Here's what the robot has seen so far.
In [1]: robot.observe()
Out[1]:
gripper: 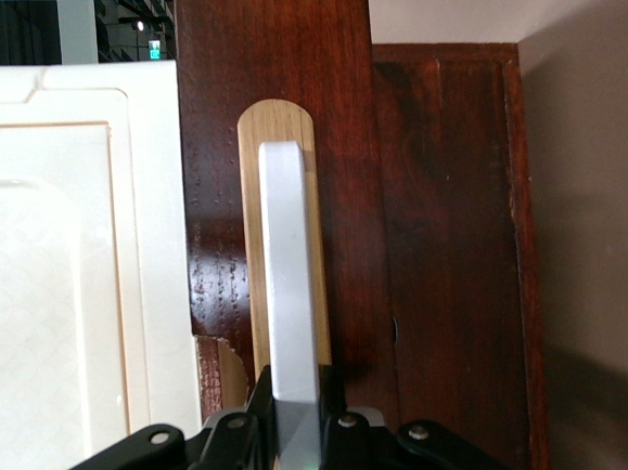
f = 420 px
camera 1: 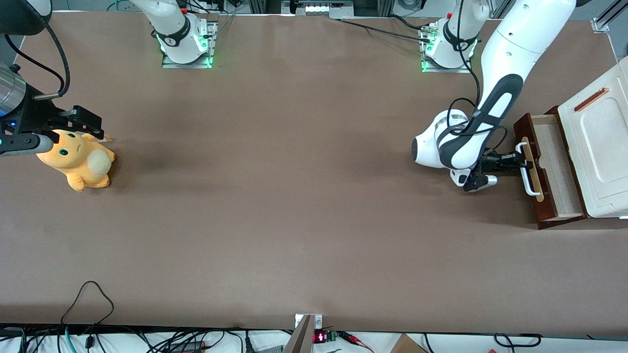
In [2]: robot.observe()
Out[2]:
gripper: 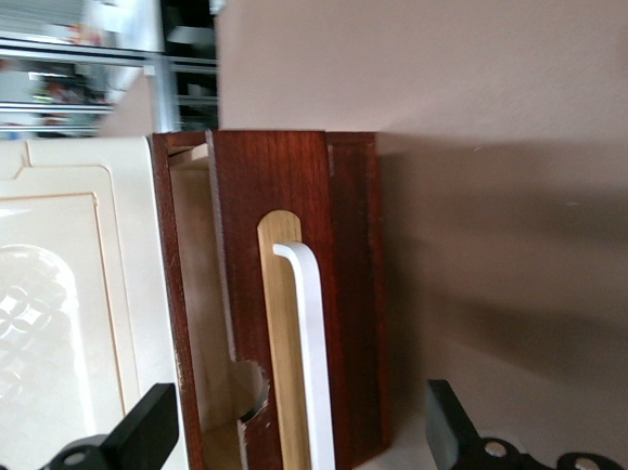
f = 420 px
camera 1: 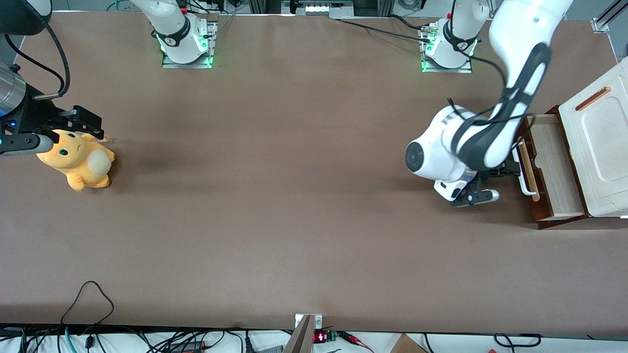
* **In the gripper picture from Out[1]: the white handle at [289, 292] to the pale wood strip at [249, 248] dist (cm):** 2.9
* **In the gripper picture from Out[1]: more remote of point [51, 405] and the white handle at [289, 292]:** point [51, 405]
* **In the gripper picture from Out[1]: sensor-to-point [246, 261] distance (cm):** 16.5
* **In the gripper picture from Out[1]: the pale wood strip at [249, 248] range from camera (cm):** 16.0
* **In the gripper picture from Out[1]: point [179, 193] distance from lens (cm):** 24.1
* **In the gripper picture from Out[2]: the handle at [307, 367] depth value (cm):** 24.9
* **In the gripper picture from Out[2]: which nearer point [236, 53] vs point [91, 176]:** point [91, 176]
